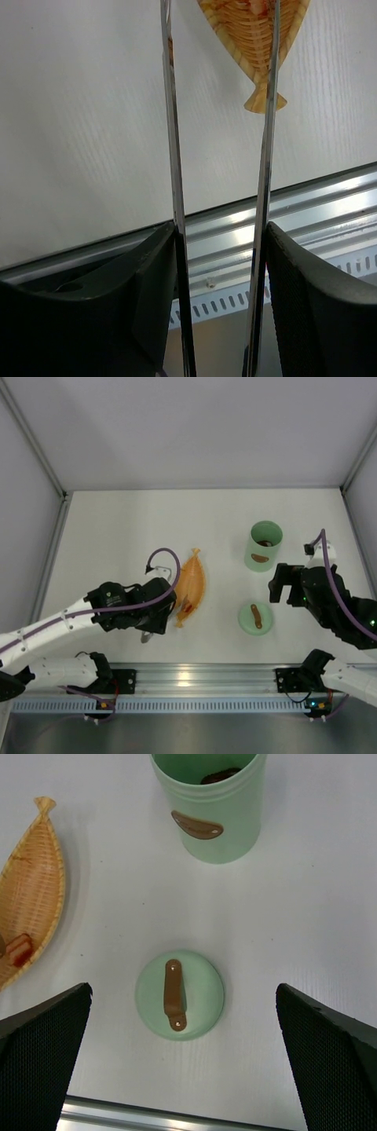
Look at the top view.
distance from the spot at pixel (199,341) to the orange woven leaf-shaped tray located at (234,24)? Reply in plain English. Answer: The real-world distance between the spot at pixel (199,341) and the orange woven leaf-shaped tray located at (234,24) is approximately 36 centimeters.
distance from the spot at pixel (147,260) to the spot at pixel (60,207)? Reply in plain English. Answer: The real-world distance between the spot at pixel (147,260) and the spot at pixel (60,207) is approximately 25 centimeters.
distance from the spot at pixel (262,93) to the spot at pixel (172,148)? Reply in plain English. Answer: The real-world distance between the spot at pixel (262,93) and the spot at pixel (172,148) is approximately 10 centimeters.
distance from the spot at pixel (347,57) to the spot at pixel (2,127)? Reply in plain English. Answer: The real-world distance between the spot at pixel (347,57) and the spot at pixel (2,127) is approximately 31 centimeters.
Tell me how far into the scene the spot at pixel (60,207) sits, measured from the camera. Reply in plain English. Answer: The camera depth at the spot at pixel (60,207) is 32 centimeters.
